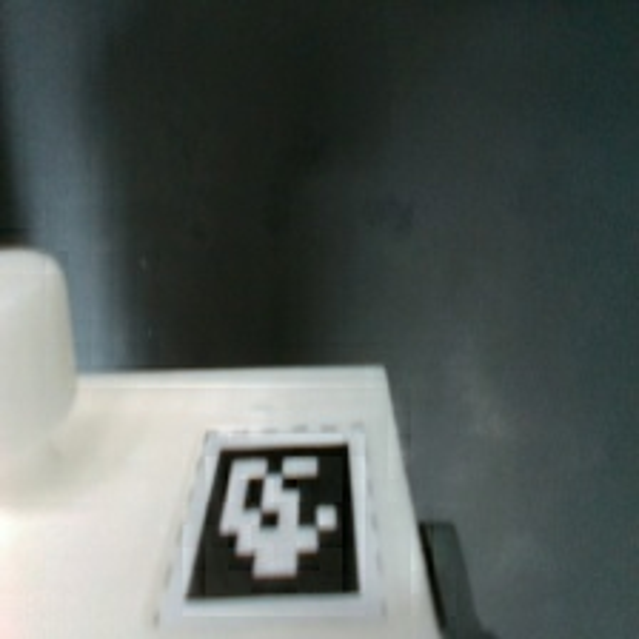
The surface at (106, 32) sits 4.7 in from the camera.
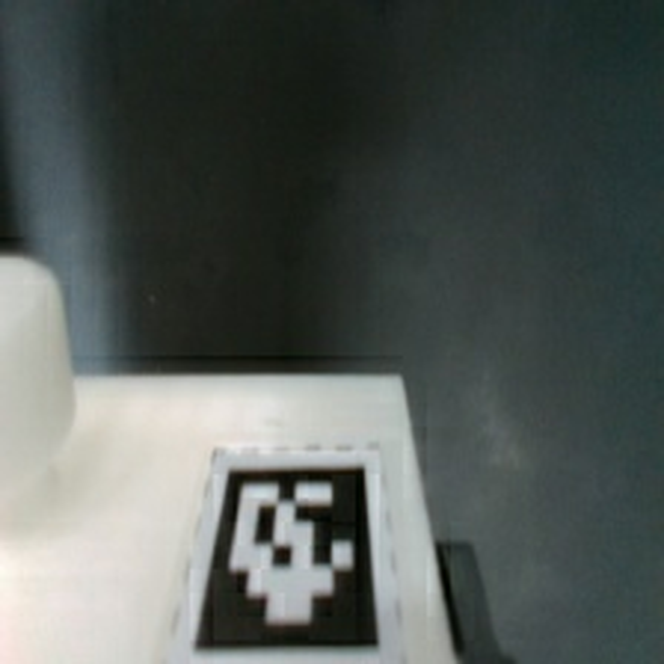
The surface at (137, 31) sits 4.7 in from the camera.
